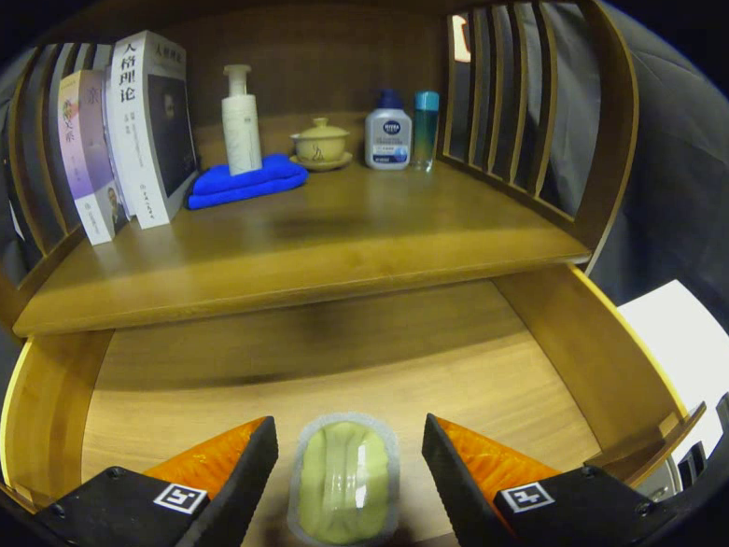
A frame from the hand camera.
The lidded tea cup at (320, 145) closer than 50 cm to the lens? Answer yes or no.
Yes.
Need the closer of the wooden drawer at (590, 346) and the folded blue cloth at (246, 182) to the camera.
The wooden drawer.
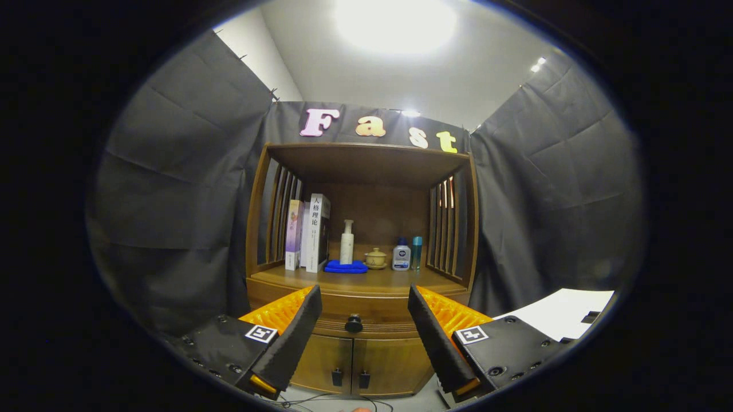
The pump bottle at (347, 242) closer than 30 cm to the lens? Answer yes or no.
No.
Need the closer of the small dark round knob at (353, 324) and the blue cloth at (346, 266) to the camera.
The small dark round knob.
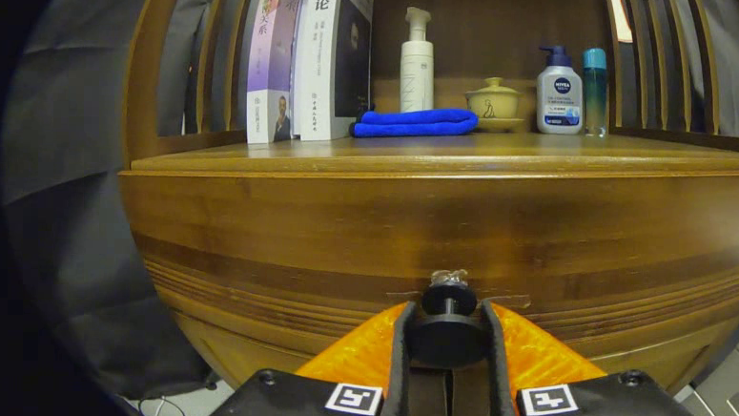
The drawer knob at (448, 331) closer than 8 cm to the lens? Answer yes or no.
No.
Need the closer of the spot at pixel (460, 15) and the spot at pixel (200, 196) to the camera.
The spot at pixel (200, 196).
